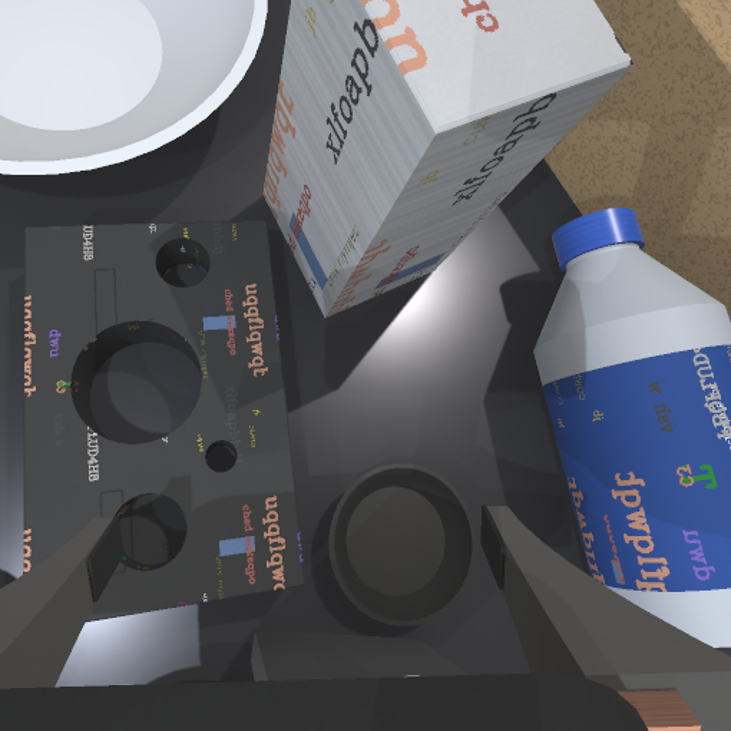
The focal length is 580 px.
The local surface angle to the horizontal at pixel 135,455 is 0°.
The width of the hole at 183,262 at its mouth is 1.8 centimetres.
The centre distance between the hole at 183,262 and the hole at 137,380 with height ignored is 4.2 centimetres.
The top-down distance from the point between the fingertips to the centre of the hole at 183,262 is 8.8 centimetres.
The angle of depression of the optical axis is 71°.
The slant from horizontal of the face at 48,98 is 0°.
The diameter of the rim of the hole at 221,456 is 1.0 centimetres.
